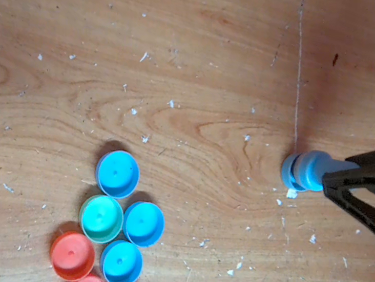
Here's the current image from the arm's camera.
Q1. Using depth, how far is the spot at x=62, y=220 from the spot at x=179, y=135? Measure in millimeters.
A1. about 92 millimeters

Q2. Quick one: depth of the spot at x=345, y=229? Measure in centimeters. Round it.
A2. about 32 centimeters

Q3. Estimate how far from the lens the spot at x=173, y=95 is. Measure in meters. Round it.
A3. about 0.23 meters

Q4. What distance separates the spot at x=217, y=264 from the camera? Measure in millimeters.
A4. about 253 millimeters

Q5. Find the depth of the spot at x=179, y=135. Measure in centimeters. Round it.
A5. about 23 centimeters

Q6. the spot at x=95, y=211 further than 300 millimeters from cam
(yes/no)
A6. no

